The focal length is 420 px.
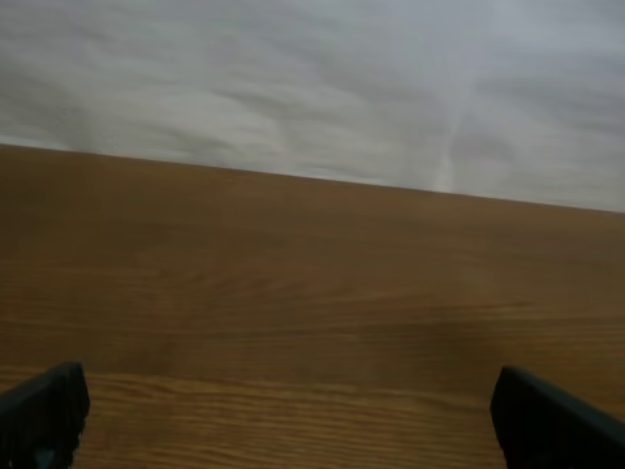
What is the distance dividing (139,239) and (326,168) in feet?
1.00

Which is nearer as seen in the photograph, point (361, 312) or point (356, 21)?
point (361, 312)

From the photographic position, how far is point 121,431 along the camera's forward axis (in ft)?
0.84

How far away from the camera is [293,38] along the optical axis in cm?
53.8

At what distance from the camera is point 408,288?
43.9 cm

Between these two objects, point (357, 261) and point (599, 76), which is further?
point (599, 76)

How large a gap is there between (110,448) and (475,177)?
0.60m

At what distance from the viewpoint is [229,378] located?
307mm

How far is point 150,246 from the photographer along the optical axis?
1.399 feet

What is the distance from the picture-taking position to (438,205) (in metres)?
0.63

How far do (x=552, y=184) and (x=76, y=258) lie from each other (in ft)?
2.21

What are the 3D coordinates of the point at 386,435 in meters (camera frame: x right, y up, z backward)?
(0.049, -0.137, -0.289)

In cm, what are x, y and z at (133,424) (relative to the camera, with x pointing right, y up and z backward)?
(-11.6, -12.2, -26.4)

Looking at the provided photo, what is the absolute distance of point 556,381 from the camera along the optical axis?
36.1 centimetres

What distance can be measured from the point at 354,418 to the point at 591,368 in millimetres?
230

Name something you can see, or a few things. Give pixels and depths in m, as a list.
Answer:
- pale wall (294, 78): 0.565 m

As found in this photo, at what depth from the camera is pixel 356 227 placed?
532mm

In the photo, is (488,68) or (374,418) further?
(488,68)
